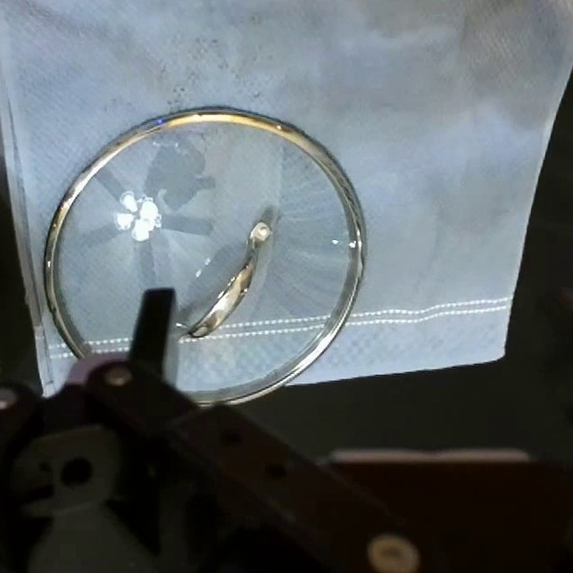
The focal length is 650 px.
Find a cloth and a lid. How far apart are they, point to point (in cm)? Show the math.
Cloth: at (427, 145), depth ≈ 51.9 cm
Lid: at (195, 266), depth ≈ 52.6 cm
Difference in the image plane ≈ 20.8 cm
Depth difference = 52.6 - 51.9 = 0.7 cm
Total distance = sqrt(difference in the image plane^2 + depth difference^2) = sqrt(20.8^2 + 0.7^2) = 20.8 cm
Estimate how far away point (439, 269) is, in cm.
57.0
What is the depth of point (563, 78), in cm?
51.5
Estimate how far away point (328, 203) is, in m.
0.524
